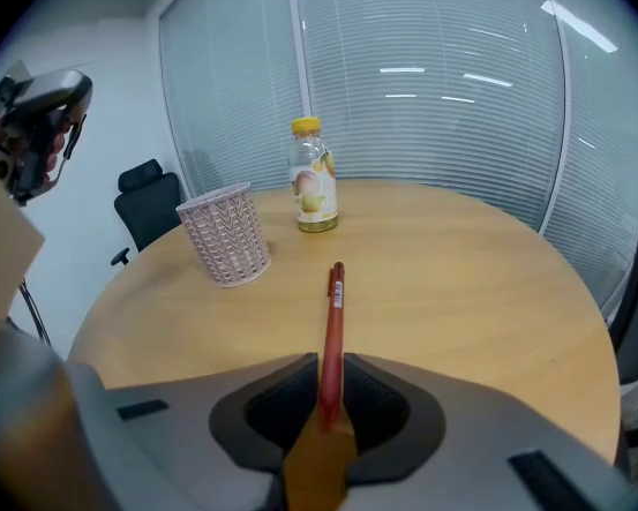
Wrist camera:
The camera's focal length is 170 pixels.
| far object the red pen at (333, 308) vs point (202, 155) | Point (202, 155) |
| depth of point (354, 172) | 744 millimetres |
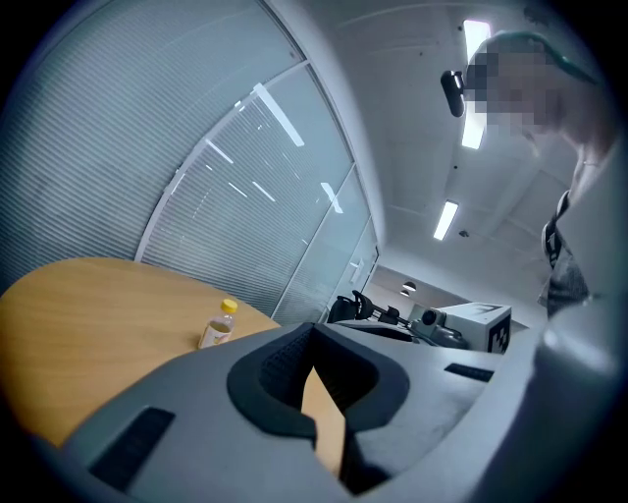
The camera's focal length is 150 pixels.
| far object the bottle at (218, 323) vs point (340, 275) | Point (340, 275) |
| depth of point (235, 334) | 477 millimetres |
